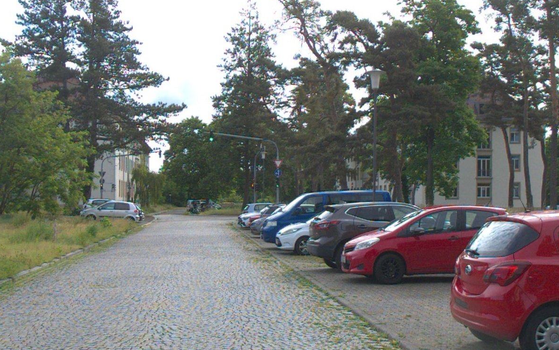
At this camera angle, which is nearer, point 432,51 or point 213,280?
point 213,280

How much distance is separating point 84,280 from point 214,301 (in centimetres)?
429

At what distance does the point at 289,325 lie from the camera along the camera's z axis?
959cm

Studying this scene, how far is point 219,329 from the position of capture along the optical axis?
9.14 metres

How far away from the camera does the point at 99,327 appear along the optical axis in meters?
9.31

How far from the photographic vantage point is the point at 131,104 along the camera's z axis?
240 ft

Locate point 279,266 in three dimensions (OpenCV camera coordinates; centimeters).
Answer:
(1, 229, 1987)

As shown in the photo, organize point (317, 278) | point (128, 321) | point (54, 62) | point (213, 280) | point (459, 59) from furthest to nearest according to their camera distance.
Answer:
point (54, 62) → point (459, 59) → point (317, 278) → point (213, 280) → point (128, 321)

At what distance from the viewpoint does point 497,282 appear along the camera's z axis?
772cm

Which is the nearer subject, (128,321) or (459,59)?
(128,321)

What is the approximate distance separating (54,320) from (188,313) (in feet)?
5.81

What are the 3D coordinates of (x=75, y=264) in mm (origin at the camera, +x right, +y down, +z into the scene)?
(-5281, 2204, 19402)

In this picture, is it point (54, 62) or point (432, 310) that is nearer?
point (432, 310)

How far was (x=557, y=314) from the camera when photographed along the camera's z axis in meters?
7.51

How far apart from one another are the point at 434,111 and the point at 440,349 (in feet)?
152

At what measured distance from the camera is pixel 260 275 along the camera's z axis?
16204 mm

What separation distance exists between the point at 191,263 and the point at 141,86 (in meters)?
53.8

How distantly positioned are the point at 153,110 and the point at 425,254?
55853 millimetres

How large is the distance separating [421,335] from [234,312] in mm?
2667

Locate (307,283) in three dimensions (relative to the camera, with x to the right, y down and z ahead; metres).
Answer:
(0.58, 2.12, 15.62)

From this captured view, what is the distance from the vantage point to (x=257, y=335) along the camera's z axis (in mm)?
8737

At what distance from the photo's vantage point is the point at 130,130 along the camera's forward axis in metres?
66.3

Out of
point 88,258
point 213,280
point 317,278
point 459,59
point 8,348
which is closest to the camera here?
point 8,348
